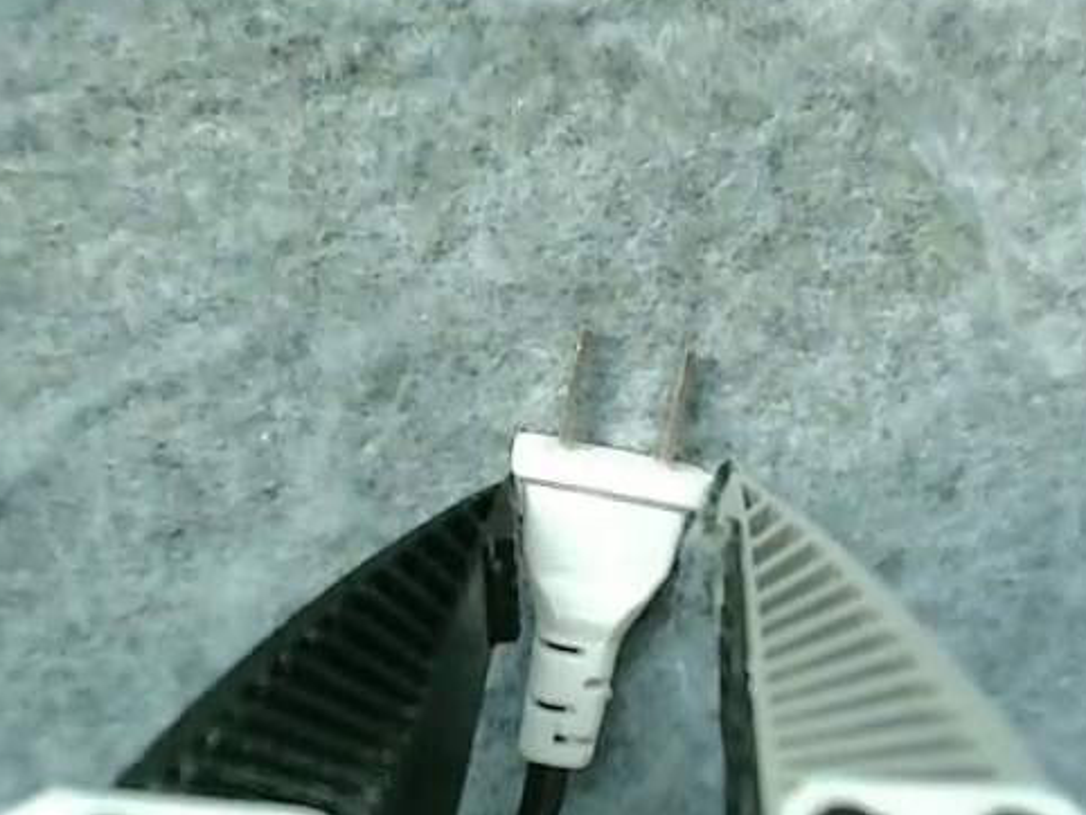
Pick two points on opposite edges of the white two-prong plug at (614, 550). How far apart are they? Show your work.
Real size ≈ 1.9 cm
Opposite edges: (521, 553), (676, 549)
Apparent size = sqrt((676 - 521)^2 + (553 - 549)^2) = 155 px
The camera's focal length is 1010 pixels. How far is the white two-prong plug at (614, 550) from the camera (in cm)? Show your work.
Depth = focal length * real size / apparent size = 1010 * 1.9 / 155 = 12.4 cm
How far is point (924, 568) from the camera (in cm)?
13.1
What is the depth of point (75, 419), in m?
0.13
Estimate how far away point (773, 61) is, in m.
0.12
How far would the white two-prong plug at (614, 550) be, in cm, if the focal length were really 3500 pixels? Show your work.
Depth = focal length * real size / apparent size = 3500 * 1.9 / 155 = 42.9 cm
